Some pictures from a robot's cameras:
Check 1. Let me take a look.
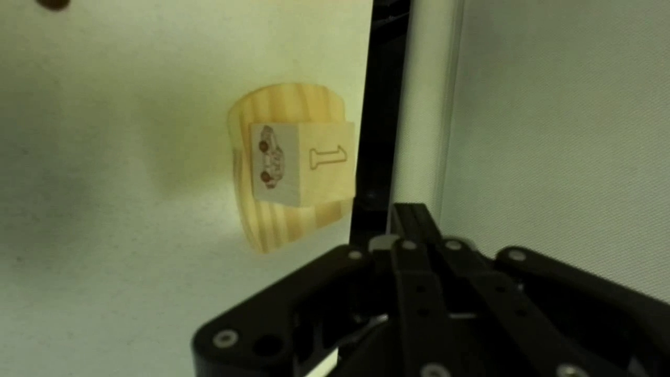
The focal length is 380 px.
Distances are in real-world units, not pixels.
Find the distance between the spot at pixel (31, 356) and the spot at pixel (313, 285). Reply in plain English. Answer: Between the spot at pixel (31, 356) and the spot at pixel (313, 285), the distance is 9.3 centimetres.
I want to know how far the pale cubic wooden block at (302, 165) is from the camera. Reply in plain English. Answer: The photo places the pale cubic wooden block at (302, 165) at a depth of 13.9 centimetres.
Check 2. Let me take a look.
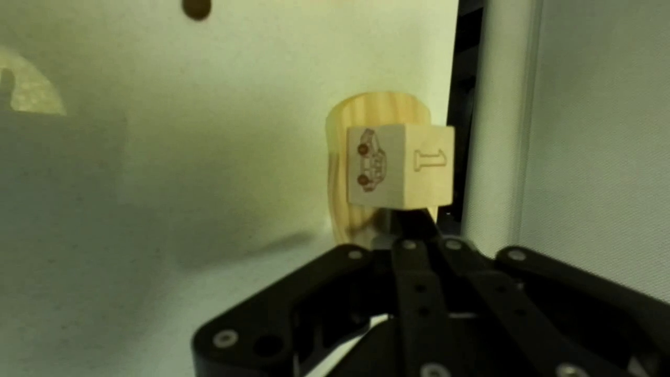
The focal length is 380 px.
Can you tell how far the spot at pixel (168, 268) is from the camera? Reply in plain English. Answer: The range from the camera to the spot at pixel (168, 268) is 12.5 centimetres.
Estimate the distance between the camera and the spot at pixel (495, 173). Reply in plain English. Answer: The distance between the lens and the spot at pixel (495, 173) is 27.0 centimetres.
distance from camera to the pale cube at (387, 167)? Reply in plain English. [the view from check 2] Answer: The distance from the camera to the pale cube at (387, 167) is 14.5 centimetres.
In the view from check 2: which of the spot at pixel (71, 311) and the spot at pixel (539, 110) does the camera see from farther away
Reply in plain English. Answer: Depth comparison of the spot at pixel (71, 311) and the spot at pixel (539, 110): the farther is the spot at pixel (539, 110).
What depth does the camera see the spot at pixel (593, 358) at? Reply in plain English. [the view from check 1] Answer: By my estimate, the spot at pixel (593, 358) is 7.3 centimetres from the camera.
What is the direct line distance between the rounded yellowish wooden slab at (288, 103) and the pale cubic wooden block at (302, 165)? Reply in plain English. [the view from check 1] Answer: From the rounded yellowish wooden slab at (288, 103) to the pale cubic wooden block at (302, 165) it is 4.4 centimetres.
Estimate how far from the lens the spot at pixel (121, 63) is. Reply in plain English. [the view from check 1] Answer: The spot at pixel (121, 63) is at a depth of 12.6 centimetres.
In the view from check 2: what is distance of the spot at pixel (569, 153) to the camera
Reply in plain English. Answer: The range from the camera to the spot at pixel (569, 153) is 23.9 centimetres.
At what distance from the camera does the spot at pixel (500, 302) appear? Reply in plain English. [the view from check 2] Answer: By my estimate, the spot at pixel (500, 302) is 9.1 centimetres from the camera.
